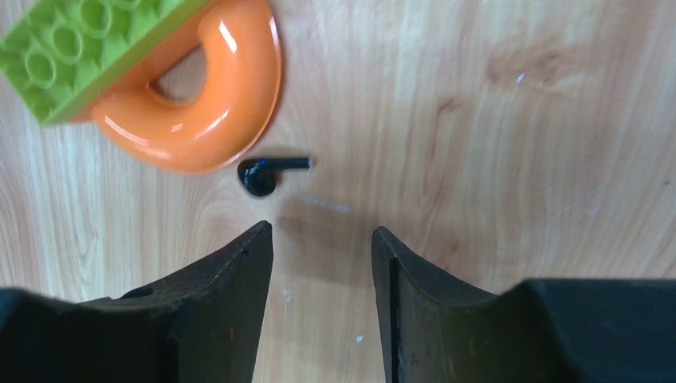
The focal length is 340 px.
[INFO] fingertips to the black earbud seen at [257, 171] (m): 0.038
